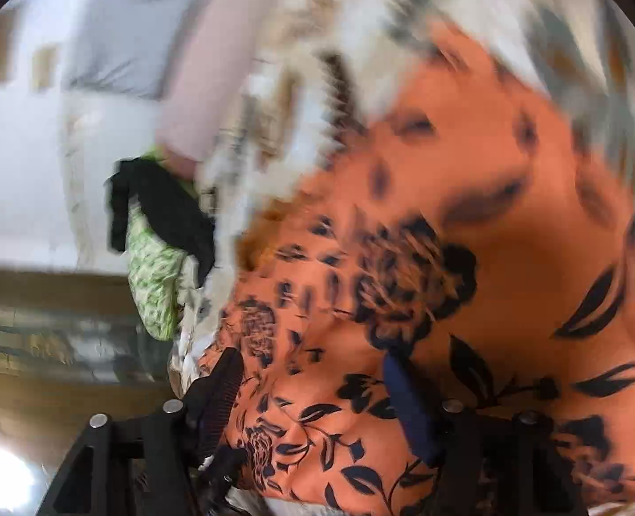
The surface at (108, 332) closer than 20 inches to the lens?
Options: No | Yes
No
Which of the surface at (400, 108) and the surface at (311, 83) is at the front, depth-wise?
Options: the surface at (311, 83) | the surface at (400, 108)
the surface at (400, 108)
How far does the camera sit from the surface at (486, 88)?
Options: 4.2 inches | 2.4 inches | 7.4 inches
4.2 inches
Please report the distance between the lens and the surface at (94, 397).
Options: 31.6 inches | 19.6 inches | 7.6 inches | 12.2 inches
31.6 inches
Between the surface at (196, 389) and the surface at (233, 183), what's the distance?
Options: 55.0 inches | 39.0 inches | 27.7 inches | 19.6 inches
19.6 inches
